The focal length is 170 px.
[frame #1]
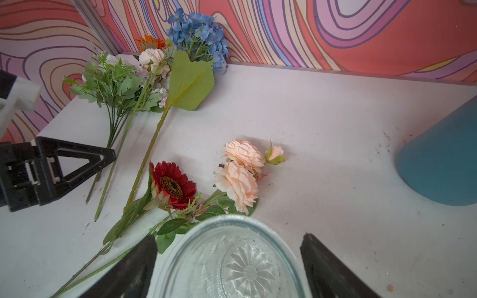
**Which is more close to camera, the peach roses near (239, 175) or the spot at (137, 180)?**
The peach roses near (239, 175).

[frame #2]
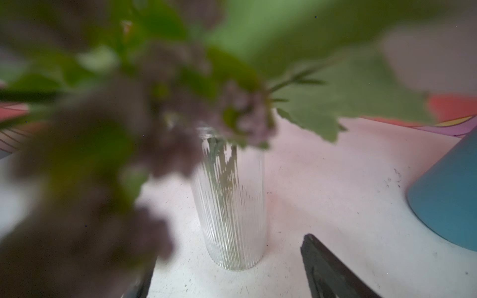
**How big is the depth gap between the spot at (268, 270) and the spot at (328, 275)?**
Approx. 0.136 m.

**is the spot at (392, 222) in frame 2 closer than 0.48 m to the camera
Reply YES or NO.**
YES.

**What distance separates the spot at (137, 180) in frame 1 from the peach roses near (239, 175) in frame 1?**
Approx. 0.219 m.

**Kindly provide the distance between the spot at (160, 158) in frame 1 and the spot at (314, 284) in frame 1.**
Approx. 0.332 m.

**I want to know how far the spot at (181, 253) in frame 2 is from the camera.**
Approx. 0.232 m.

